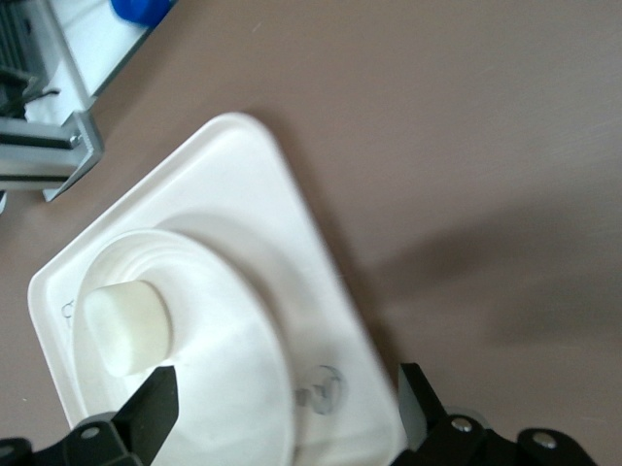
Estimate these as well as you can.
Q: Relative to the camera, is point <165, 432> farther off than point <356, 131>?
A: no
Q: What's the distance to point <263, 19> from the camera position?
A: That's 21.7 centimeters.
Q: Which is nearer in depth, point <117, 245> or point <264, 241>?
A: Point <264, 241> is the nearer one.
